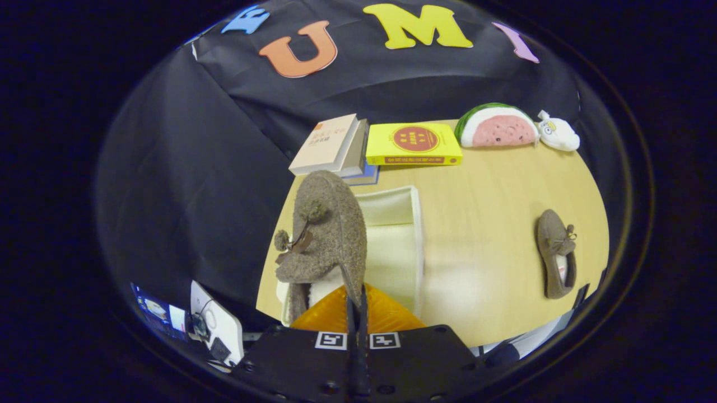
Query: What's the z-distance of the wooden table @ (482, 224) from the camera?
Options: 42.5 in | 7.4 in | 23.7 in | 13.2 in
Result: 13.2 in
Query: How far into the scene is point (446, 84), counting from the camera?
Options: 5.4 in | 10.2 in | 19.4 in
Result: 19.4 in
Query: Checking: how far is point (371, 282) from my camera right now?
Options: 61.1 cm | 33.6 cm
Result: 33.6 cm
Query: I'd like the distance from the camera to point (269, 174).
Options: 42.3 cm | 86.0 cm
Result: 86.0 cm
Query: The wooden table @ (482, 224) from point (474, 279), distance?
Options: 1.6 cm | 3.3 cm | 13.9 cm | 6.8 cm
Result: 13.9 cm
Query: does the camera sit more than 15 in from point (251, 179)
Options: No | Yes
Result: Yes
